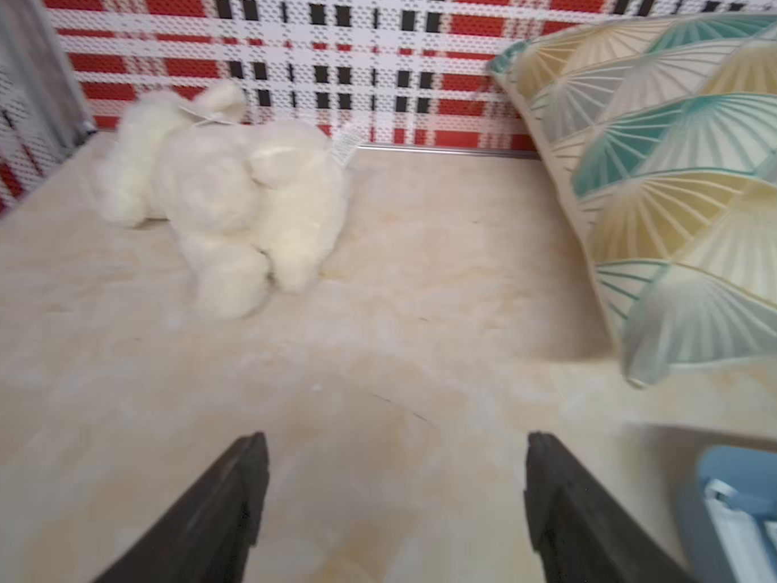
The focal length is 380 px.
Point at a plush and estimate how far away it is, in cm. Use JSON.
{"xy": [248, 187], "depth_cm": 26.1}
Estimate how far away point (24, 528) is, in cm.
20.3
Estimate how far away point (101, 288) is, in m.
0.316
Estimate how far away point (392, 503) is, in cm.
22.4
